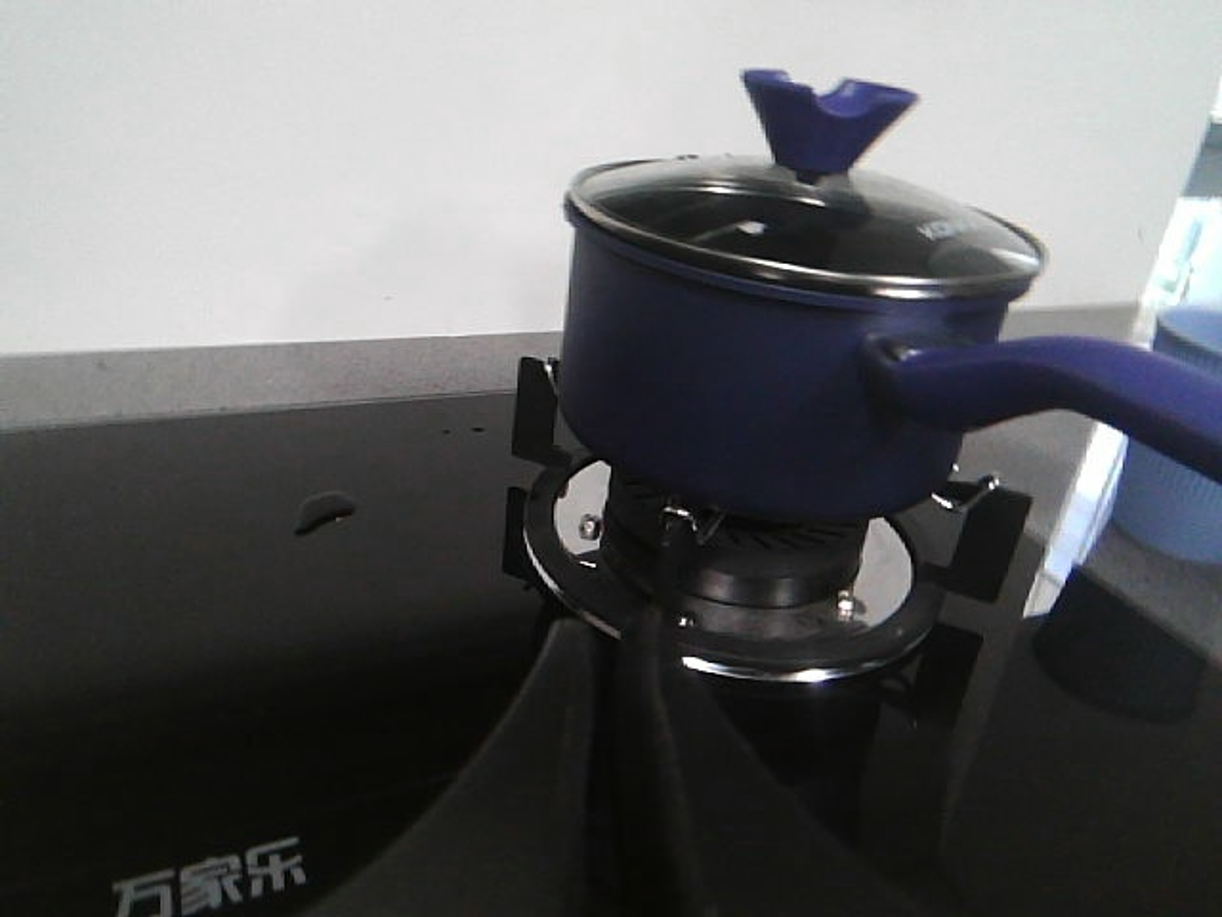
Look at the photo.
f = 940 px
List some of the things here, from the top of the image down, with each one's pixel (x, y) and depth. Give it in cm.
blue pot with lid: [804, 333], 27.7 cm
blue plastic container: [1165, 505], 43.8 cm

